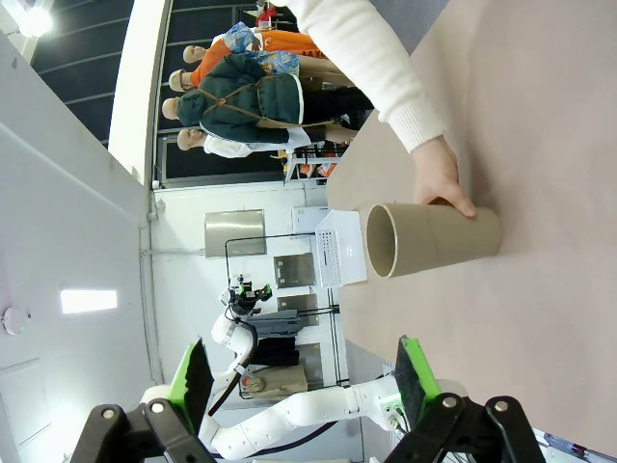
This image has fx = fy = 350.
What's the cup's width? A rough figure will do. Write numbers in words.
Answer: three inches
